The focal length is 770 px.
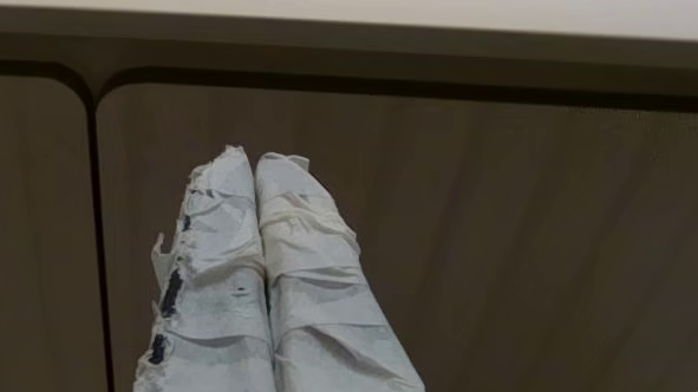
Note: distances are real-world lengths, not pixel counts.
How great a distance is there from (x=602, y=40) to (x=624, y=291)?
6.77 inches

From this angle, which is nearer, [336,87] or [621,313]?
[336,87]

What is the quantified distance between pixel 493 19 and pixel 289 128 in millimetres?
108

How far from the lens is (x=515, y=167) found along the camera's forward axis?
1.401ft

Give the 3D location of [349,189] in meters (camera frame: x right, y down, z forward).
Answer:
(-0.001, -0.003, 0.424)

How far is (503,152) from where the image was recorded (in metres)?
0.421

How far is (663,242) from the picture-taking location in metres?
0.472

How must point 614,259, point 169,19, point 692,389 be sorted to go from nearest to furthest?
point 169,19 < point 614,259 < point 692,389

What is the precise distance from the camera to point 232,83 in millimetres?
379

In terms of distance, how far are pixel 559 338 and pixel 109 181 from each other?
0.301 m

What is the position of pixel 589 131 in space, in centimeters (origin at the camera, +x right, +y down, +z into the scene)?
(11.7, -3.2, 41.8)

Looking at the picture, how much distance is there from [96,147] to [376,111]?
0.481 feet

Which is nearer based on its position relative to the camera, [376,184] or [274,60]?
[274,60]

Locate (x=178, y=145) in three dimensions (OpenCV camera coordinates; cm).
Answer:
(-8.9, -2.7, 39.5)

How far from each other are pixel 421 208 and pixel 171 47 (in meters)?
0.163

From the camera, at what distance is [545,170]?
430 millimetres

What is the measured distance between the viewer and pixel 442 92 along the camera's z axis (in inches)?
15.66

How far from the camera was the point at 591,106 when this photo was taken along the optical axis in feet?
1.342

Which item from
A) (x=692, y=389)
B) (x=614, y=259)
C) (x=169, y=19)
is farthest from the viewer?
(x=692, y=389)

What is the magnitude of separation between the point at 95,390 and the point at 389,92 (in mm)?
300

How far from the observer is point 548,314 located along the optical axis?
19.79 inches

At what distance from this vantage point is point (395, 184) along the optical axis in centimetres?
42.6
